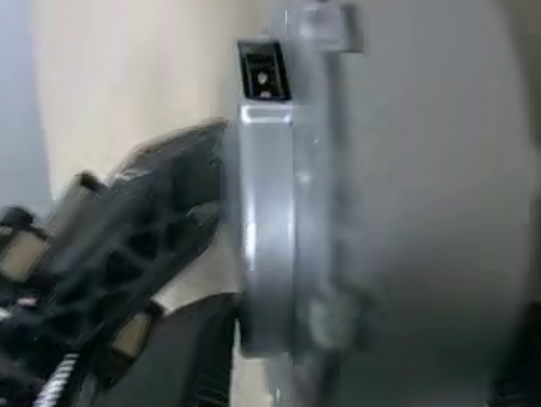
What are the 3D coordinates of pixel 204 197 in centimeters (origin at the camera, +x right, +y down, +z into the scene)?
(-1.4, -0.1, 13.0)

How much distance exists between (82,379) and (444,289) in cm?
11.1

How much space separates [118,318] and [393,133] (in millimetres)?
97

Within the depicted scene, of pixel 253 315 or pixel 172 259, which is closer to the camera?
pixel 253 315

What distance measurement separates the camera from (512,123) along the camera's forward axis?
72 mm

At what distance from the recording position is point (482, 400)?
0.083m

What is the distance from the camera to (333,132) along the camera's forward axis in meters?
0.073

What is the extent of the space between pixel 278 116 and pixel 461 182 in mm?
28

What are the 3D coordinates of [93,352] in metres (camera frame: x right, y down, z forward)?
(-0.046, 0.039, 0.150)

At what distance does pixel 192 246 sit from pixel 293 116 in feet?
0.191

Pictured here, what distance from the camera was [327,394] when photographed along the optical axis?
3.14 inches

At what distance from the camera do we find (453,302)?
0.073m

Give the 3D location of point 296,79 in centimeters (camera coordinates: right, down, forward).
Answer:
(0.4, -1.8, 8.4)

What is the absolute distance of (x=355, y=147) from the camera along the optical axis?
72 mm

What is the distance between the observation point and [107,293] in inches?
5.45

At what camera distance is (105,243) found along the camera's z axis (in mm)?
133

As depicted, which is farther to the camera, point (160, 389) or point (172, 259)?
point (172, 259)

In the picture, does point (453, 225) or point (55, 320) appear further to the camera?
point (55, 320)

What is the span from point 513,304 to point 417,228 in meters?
0.017

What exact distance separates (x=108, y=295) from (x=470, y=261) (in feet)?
0.309

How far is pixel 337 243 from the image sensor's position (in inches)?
2.83
